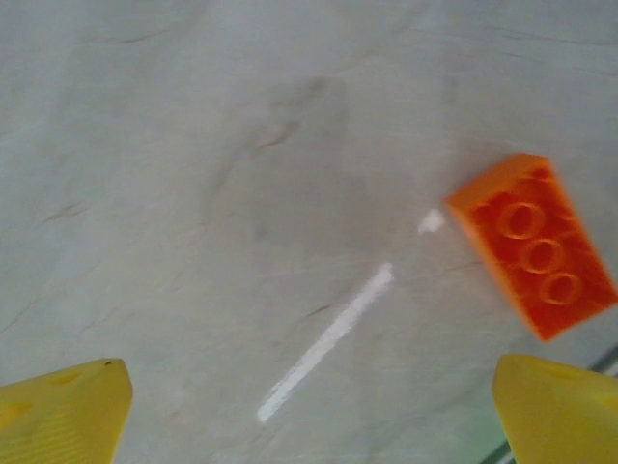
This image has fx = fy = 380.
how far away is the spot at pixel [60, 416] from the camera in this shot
6.9 cm
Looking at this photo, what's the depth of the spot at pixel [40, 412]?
6.5 cm
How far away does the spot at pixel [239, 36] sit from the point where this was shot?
13.2 cm
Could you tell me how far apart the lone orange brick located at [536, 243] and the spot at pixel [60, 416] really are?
14.5 cm
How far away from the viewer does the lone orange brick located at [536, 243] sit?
13.3 cm
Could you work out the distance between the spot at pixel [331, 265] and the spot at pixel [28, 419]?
11.1 cm
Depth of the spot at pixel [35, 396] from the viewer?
7.1 cm
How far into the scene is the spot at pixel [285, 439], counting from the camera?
18.3 cm
